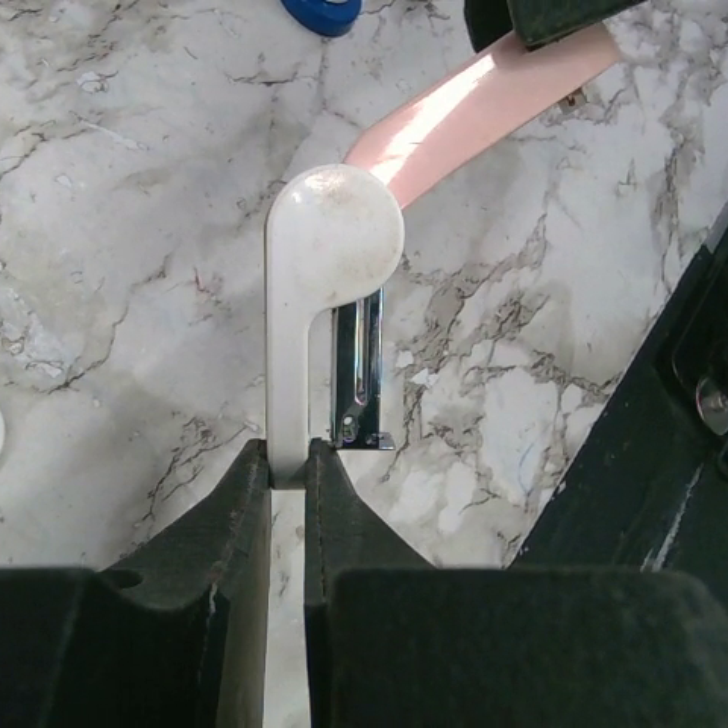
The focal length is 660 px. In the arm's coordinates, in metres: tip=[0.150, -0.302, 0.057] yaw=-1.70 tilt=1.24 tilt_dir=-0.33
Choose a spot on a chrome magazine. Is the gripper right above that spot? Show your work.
Chrome magazine: pixel (360, 366)
Spot straight below the gripper: (291, 454)
Error right in the picture ≈ 0.001 m
Error up in the picture ≈ 0.014 m
Picture right, in the arm's axes = (cos(yaw), sin(yaw)) = (cos(-1.70), sin(-1.70)) = (-0.129, -0.992)
Picture up, in the arm's axes = (-sin(yaw), cos(yaw)) = (0.992, -0.129)
Move = error right × picture right + error up × picture up = 0.001 × (-0.129, -0.992) + 0.014 × (0.992, -0.129) = (0.014, -0.003) m
Target = tip + move = (0.150, -0.302) + (0.014, -0.003) = (0.164, -0.305) m
Length of the move = √(0.014² + (-0.003)²) = 0.014 m
Lined up (within 0.02 m)? 0.014 < 0.02, so yes
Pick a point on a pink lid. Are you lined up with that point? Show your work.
Pink lid: pixel (464, 114)
Spot straight below the gripper: (291, 454)
Error right in the picture ≈ 0.005 m
Error up in the picture ≈ 0.055 m
Picture right, in the arm's axes = (cos(yaw), sin(yaw)) = (cos(-1.70), sin(-1.70)) = (-0.129, -0.992)
Picture up, in the arm's axes = (-sin(yaw), cos(yaw)) = (0.992, -0.129)
Move = error right × picture right + error up × picture up = 0.005 × (-0.129, -0.992) + 0.055 × (0.992, -0.129) = (0.054, -0.012) m
Target = tip + move = (0.150, -0.302) + (0.054, -0.012) = (0.204, -0.314) m
Length of the move = √(0.054² + (-0.012)²) = 0.055 m
Lined up (within 0.02 m)? 0.055 ≥ 0.02, so no
